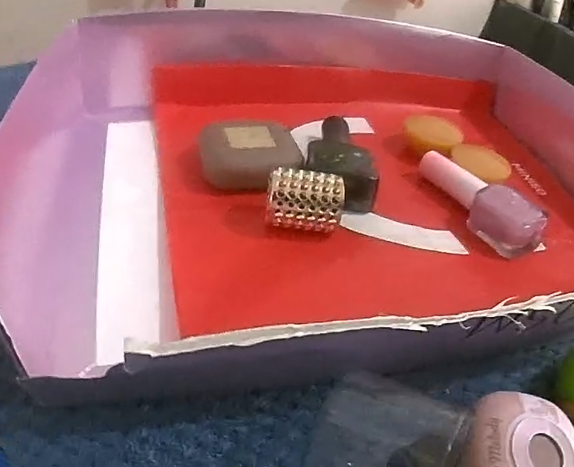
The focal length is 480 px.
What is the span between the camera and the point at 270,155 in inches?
8.86

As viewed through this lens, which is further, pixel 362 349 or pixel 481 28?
pixel 481 28

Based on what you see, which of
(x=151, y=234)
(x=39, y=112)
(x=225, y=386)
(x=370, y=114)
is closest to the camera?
(x=225, y=386)

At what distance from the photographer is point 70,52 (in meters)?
0.236

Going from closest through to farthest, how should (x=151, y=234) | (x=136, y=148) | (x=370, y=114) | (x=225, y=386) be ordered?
(x=225, y=386) < (x=151, y=234) < (x=136, y=148) < (x=370, y=114)

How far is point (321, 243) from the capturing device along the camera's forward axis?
0.203m

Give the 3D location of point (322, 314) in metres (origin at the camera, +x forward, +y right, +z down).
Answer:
(0.168, 0.013, 0.028)

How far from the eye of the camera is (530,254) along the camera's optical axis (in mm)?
223

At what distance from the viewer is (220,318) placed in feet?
0.516

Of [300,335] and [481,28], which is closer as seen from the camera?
[300,335]

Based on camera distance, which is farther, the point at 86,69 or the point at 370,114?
the point at 370,114

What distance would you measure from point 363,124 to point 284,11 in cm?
8.9

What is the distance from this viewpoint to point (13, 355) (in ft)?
0.345

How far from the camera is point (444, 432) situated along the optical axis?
0.109 m

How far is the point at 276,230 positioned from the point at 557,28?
4.703ft

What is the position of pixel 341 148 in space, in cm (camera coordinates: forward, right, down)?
(23.4, 2.7, -4.2)

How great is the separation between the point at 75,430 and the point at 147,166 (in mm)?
153

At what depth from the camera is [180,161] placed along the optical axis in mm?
245

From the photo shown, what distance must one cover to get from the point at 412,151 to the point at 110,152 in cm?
18.1

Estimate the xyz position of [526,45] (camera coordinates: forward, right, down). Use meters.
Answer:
(1.321, 0.789, -0.626)

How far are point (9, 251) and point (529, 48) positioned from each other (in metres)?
1.603

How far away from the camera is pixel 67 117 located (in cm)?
23.3

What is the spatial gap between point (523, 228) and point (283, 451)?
0.161m
